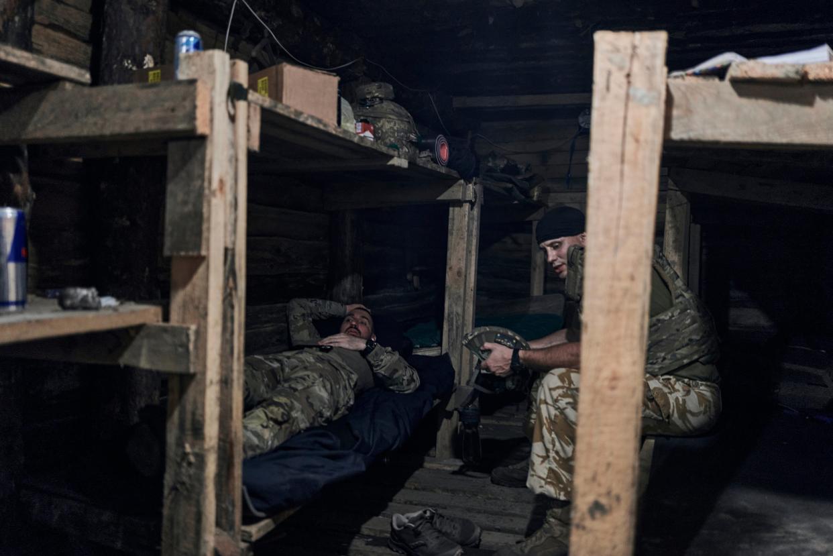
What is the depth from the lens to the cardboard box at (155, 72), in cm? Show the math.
Edge pixels: (132, 79), (174, 71)
Real size across the line of sight ~ 17.9 cm
Size in the image = sqrt((174 - 132)**2 + (79 - 71)**2) = 43 px
Focal length ~ 680 px
Distance = focal length * real size / size in the image = 680 * 17.9 / 43 = 283.1 cm
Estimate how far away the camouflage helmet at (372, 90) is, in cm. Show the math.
Edge pixels: (356, 90), (393, 90)
Real size across the line of sight ~ 27.1 cm
Size in the image = 393 - 356 = 37 px
Distance = focal length * real size / size in the image = 680 * 27.1 / 37 = 498.1 cm
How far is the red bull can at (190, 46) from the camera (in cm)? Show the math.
Edge pixels: (178, 32), (177, 78)
Real size across the line of sight ~ 17.8 cm
Size in the image = sqrt((178 - 177)**2 + (78 - 32)**2) = 46 px
Distance = focal length * real size / size in the image = 680 * 17.8 / 46 = 263.1 cm
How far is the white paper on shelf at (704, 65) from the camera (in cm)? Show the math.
Edge pixels: (671, 77), (737, 53)
Real size across the line of sight ~ 20.5 cm
Size in the image = sqrt((737 - 671)**2 + (77 - 53)**2) = 70 px
Distance = focal length * real size / size in the image = 680 * 20.5 / 70 = 199.1 cm
